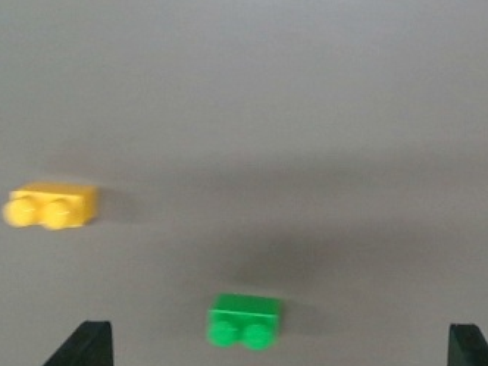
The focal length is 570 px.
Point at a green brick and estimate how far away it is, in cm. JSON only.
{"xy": [237, 319], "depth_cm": 53.9}
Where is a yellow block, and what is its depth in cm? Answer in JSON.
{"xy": [58, 206], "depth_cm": 51.6}
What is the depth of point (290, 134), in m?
0.556
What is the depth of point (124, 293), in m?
0.579
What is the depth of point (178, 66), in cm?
54.7
